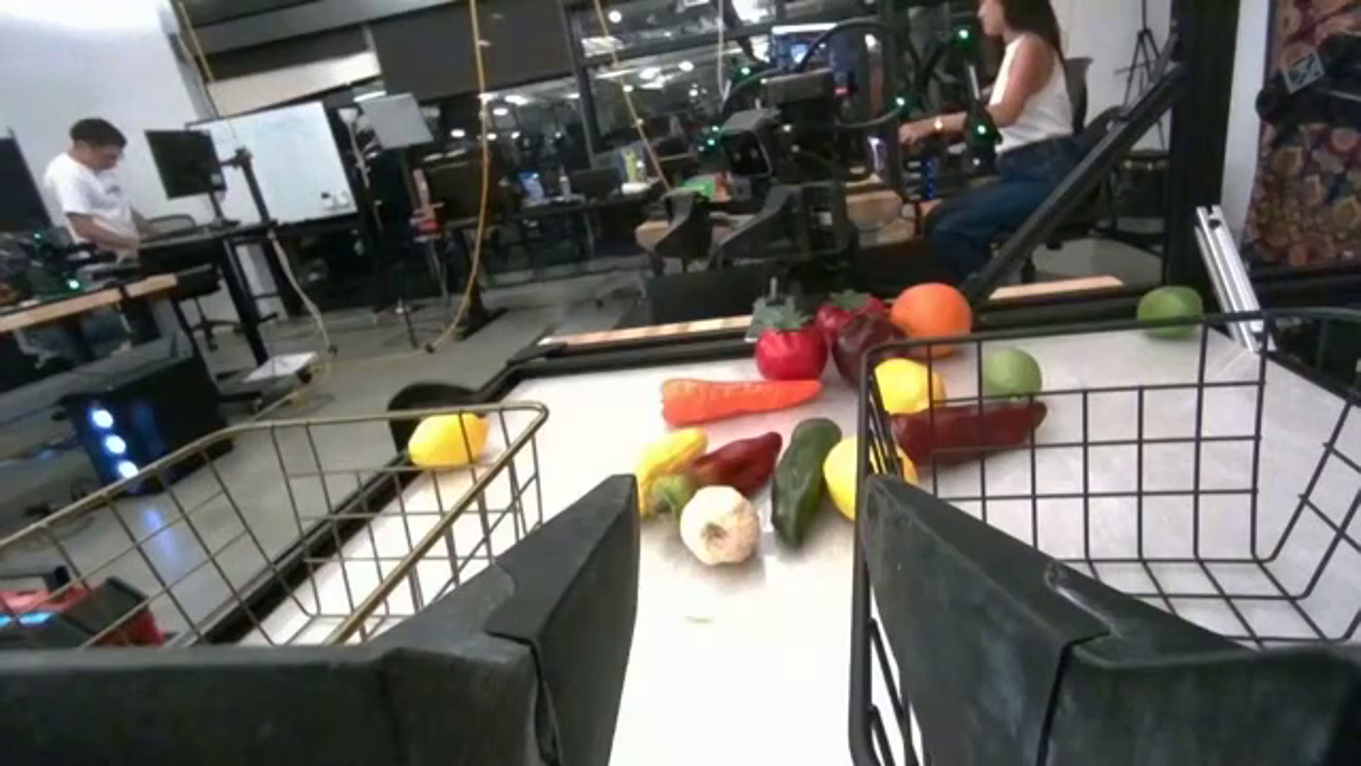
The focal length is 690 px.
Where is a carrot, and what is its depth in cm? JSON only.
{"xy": [696, 401], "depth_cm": 61.4}
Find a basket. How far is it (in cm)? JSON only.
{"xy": [1145, 522], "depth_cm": 39.0}
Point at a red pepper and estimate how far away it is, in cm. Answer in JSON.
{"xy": [975, 433], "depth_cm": 48.2}
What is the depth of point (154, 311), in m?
3.400
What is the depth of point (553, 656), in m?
0.062
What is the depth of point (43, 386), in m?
2.949
